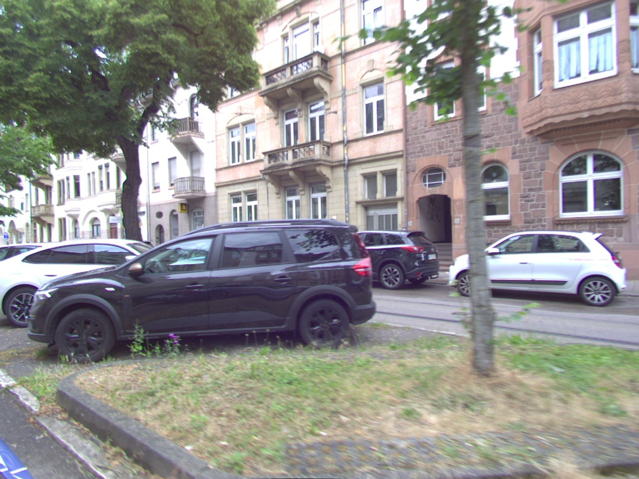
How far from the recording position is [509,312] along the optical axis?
24.5 feet

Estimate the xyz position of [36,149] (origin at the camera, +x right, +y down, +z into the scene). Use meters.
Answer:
(-10.37, -3.22, 14.12)

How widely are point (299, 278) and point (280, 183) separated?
1513 centimetres

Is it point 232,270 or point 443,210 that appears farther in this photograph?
point 443,210

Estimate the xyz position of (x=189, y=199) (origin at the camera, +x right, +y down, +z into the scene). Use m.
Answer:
(-8.15, -2.42, 24.48)

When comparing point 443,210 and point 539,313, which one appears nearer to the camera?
point 539,313

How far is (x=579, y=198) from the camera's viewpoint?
14.9m

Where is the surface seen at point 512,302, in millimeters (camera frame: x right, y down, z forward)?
(4196, 1325, 8858)

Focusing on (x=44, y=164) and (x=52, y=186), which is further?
(x=52, y=186)

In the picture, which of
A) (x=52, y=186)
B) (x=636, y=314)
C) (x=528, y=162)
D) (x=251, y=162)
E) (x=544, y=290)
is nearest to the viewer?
(x=636, y=314)

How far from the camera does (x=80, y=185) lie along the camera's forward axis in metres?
35.7

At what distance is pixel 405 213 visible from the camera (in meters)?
15.5

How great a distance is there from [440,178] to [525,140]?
16.2ft

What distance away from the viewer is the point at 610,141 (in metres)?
11.7

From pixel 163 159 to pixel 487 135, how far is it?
26.6 m

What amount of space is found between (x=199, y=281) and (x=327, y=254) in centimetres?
159

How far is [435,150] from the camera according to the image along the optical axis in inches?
585

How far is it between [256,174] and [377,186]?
266 inches

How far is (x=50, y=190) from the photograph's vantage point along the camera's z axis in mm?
41682

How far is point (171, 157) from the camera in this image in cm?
2614

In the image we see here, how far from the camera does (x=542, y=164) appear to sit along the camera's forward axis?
42.0 ft

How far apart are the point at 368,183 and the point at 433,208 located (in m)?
2.91

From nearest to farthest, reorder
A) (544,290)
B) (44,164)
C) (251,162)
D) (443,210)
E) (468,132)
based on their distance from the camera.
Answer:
(468,132), (544,290), (44,164), (443,210), (251,162)
